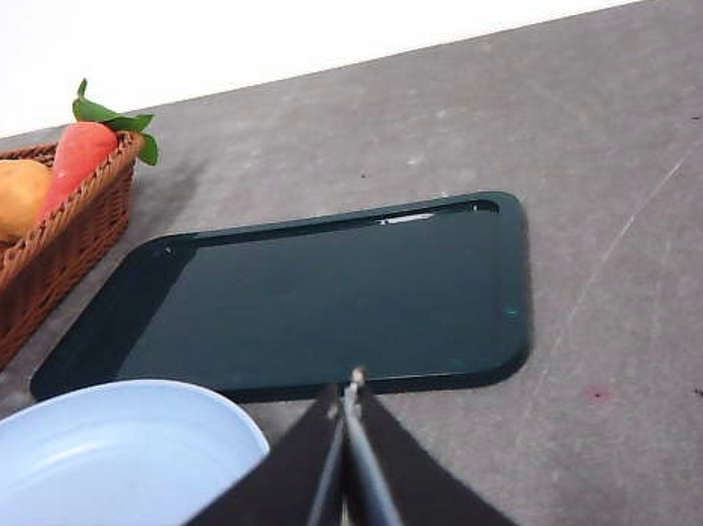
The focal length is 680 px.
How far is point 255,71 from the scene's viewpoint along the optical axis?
754 mm

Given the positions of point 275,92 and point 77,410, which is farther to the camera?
point 275,92

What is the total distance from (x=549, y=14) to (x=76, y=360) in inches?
21.74

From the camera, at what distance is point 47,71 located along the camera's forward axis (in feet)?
2.583

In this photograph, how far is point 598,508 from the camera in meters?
0.233

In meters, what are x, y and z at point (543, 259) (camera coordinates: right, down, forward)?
(0.101, -0.002, 0.358)

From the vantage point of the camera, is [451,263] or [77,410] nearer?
[77,410]

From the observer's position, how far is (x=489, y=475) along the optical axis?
255mm

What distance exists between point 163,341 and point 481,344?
0.178 metres

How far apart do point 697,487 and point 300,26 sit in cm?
61.3

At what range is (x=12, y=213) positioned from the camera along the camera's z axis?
486mm

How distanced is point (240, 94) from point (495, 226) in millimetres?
446

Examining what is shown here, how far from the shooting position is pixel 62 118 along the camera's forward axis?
2.687 ft

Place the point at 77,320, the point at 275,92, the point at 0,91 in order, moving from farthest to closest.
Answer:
the point at 0,91 → the point at 275,92 → the point at 77,320

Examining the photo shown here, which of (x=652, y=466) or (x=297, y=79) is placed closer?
(x=652, y=466)

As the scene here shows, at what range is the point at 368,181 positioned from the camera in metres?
0.488

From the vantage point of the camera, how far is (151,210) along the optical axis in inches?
21.46

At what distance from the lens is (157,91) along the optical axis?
78.4cm

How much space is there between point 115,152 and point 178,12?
0.312 metres

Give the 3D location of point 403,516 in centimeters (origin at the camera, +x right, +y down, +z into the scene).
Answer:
(0.6, 3.1, 8.3)

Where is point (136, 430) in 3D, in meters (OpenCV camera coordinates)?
(-0.102, 0.079, 0.321)

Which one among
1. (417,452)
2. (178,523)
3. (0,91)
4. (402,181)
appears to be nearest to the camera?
(417,452)

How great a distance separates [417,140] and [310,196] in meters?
0.098
